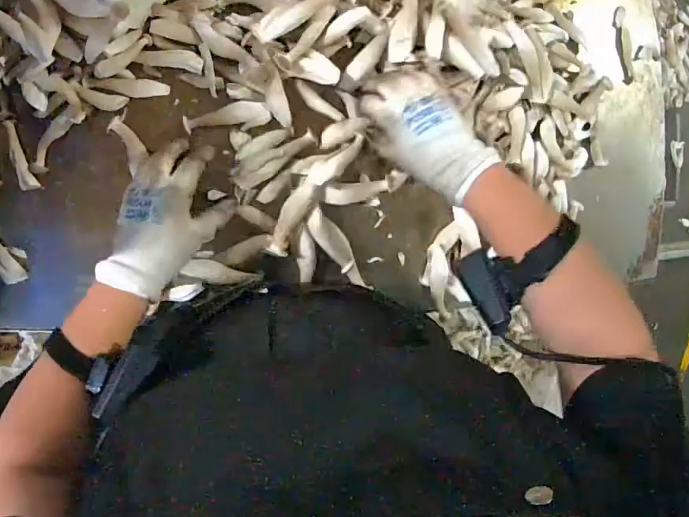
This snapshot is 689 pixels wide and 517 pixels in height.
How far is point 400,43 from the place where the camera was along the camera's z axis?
48.0 cm

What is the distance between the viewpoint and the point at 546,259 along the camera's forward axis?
0.384 m

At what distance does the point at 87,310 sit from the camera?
373mm

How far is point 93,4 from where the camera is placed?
35.7 centimetres

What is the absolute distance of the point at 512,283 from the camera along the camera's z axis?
39.2 cm

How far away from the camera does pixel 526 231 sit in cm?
39.8

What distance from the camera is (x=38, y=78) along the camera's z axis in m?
0.417

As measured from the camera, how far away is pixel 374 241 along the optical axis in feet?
1.864
